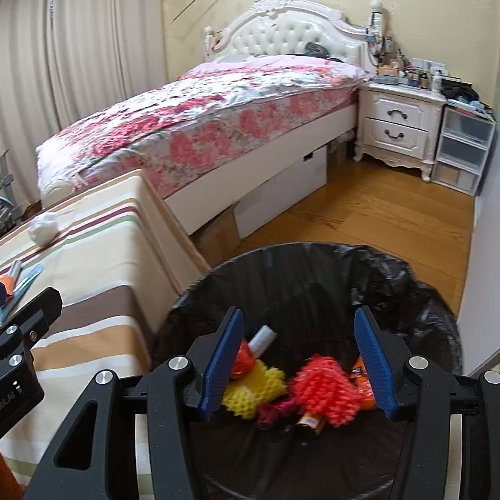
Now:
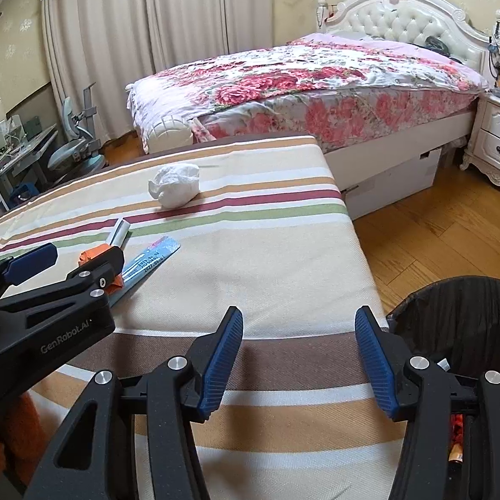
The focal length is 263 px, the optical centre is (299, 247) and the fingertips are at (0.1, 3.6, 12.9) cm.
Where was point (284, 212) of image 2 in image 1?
[97, 229]
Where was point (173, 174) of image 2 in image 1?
[38, 221]
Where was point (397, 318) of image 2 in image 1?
[192, 293]
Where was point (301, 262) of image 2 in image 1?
[94, 257]
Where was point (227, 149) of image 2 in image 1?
[82, 195]
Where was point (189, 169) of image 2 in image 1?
[48, 216]
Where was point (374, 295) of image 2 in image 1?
[126, 267]
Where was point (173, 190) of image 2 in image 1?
[39, 232]
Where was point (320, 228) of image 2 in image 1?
[112, 233]
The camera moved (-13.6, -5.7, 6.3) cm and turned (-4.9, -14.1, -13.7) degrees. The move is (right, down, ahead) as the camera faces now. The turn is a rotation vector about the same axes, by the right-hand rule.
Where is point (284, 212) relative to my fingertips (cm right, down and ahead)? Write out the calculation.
In image 1: (97, 229)
Lens distortion: too large to triangulate
Depth by eye ≈ 20.1 cm
Right of the camera = (x − centre x) × depth / focal length = (284 − 299) × 20.1 / 263 = -1.1 cm
Down from the camera = (y − centre y) × depth / focal length = (212 − 247) × 20.1 / 263 = -2.7 cm
From the fingertips = (right, down, depth) − fingertips = (-1.1, -2.7, 20.1) − (0.1, 3.6, 12.9) = (-1.2, -6.3, 7.2) cm
If I closed now, would that point be between the fingertips? no
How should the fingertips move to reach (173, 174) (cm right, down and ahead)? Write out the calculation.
In image 1: (38, 221)
Lens distortion: too large to triangulate
Depth by eye ≈ 19.5 cm
Right of the camera ≈ -10.5 cm
Down from the camera ≈ -6.1 cm
From the fingertips = (right, down, depth) − fingertips = (-10.5, -6.1, 19.5) − (0.1, 3.6, 12.9) = (-10.6, -9.7, 6.6) cm
If I closed now, would that point be between the fingertips? no
